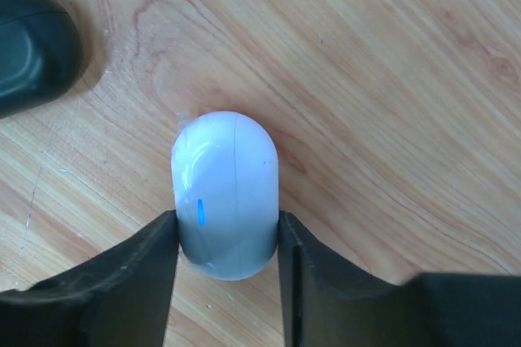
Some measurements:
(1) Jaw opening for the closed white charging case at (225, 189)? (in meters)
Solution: My estimate is 0.039 meters.
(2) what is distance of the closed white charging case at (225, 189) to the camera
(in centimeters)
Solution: Its depth is about 12.2 centimeters.
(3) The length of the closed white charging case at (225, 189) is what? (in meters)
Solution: It's about 0.064 meters long.
